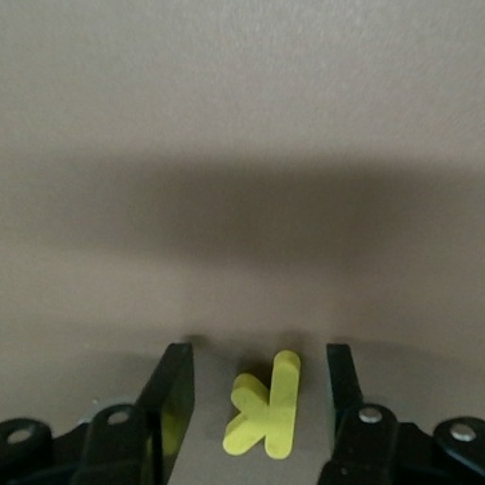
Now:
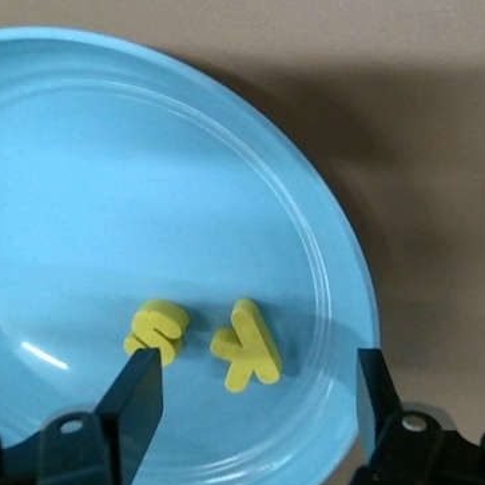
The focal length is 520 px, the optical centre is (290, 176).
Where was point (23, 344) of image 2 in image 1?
out of view
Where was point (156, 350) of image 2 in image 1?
on the gripper
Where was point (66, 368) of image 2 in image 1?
out of view
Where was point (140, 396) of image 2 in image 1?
on the gripper
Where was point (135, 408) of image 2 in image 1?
on the gripper
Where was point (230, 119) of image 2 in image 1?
out of view
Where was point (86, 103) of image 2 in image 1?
out of view
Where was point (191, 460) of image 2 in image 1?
out of view
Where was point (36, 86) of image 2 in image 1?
out of view
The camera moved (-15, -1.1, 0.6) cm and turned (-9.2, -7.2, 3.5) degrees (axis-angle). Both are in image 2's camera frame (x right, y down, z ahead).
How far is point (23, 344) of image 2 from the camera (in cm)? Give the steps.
Match in image 1: out of view, so can't triangulate
Depth by eye ~ 20.6 cm
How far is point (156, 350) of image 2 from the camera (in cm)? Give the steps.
Match in image 1: it moves with the camera, so can't triangulate
Depth by eye ~ 16.0 cm
